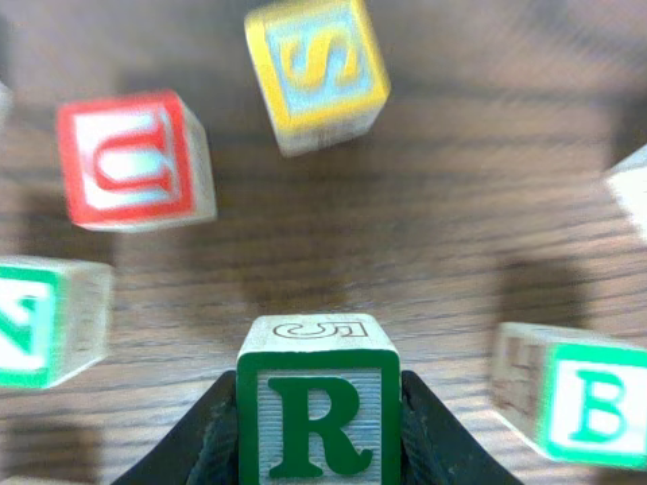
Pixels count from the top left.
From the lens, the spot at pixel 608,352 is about 11 cm away.
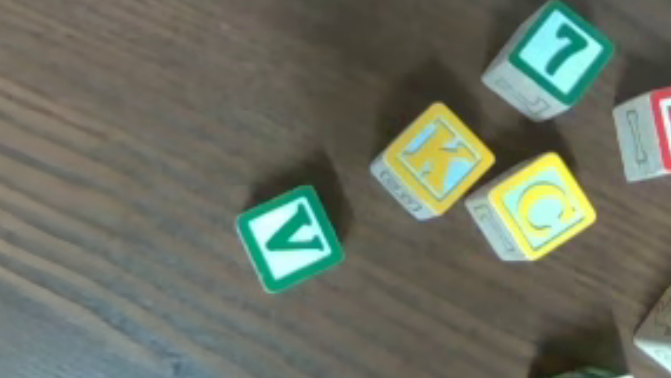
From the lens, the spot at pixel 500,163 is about 31 cm away.
